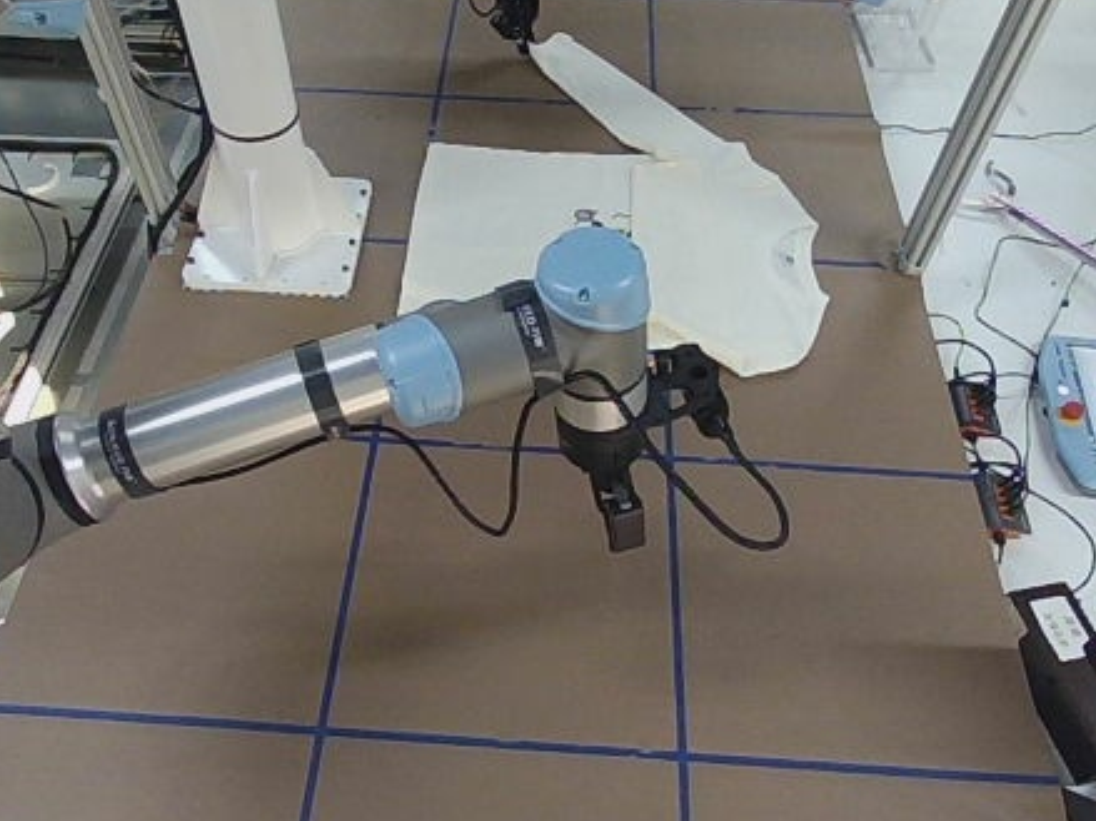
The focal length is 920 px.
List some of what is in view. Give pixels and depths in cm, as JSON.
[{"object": "reacher grabber stick", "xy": [1087, 253], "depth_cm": 159.6}, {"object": "clear acrylic rack", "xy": [892, 6], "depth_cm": 192.9}]
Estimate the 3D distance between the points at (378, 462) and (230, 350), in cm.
30.8
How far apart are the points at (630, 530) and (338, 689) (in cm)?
44.5
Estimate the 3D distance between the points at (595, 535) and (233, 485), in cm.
47.8
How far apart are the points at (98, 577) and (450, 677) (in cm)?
45.2
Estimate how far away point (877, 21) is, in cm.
202.7
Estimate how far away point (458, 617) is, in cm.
109.9
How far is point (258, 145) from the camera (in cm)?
128.5
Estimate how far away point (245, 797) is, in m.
0.980
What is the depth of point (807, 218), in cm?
150.9
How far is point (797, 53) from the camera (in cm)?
179.6
